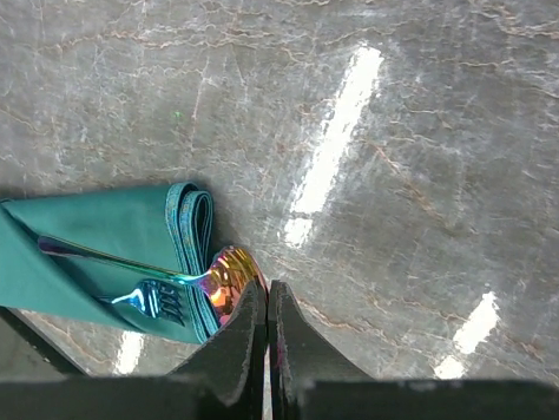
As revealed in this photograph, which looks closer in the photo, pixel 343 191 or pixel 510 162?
pixel 510 162

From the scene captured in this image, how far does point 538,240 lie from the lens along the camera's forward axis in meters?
0.177

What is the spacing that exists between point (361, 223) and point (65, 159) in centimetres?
20.5

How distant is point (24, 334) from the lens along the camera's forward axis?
1.260 feet

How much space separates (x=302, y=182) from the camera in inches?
8.71

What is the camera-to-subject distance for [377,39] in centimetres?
19.0

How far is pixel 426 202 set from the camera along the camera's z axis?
0.195m

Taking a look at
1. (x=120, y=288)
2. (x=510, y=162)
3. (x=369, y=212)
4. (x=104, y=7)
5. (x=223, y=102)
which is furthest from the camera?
(x=120, y=288)

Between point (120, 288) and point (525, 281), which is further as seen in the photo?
point (120, 288)

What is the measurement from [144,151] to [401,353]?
0.580 ft

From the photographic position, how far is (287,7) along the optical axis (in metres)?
0.207

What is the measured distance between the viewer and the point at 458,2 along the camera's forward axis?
174mm

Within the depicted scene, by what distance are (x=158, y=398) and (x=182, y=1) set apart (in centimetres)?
23.5

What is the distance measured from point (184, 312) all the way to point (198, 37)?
0.144 meters

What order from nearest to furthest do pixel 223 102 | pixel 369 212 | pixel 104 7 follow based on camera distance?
pixel 369 212 < pixel 223 102 < pixel 104 7

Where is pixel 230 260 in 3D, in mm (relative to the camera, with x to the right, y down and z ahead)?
(-17, 17, 159)

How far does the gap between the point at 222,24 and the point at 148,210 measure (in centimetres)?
10.3

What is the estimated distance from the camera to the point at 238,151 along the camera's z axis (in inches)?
9.25

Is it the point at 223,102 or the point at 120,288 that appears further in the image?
the point at 120,288

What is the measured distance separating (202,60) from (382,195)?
113mm

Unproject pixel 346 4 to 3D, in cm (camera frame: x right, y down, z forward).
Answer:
(2.8, -8.5, 19.4)

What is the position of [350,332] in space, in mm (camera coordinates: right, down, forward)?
(35, 60, 226)

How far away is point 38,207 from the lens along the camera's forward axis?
30.7cm
